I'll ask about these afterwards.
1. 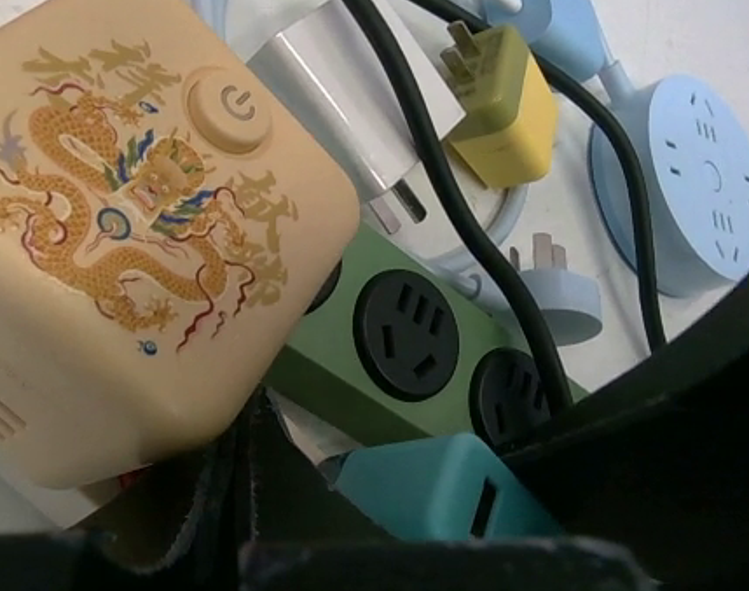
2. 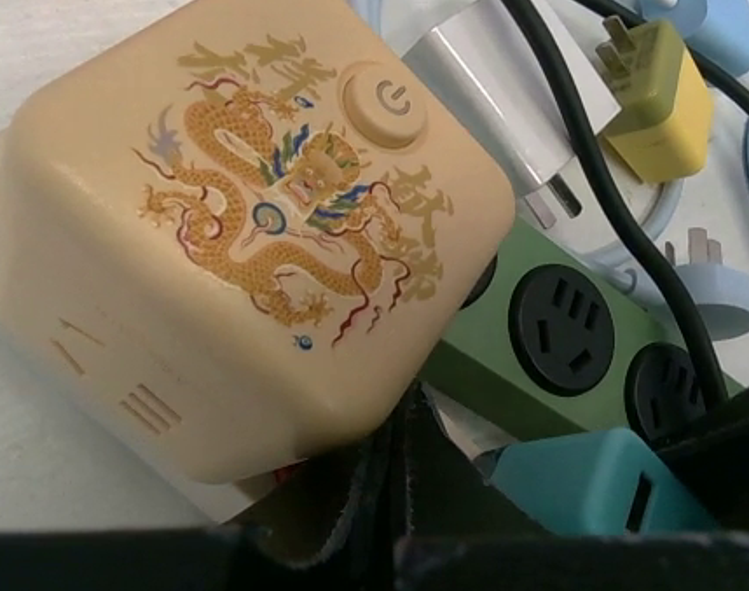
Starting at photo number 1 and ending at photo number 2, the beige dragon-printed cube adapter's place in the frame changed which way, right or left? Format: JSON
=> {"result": "right"}
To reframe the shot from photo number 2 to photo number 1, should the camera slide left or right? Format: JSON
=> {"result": "right"}
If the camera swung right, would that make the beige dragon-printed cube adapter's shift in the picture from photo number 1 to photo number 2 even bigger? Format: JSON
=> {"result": "no"}
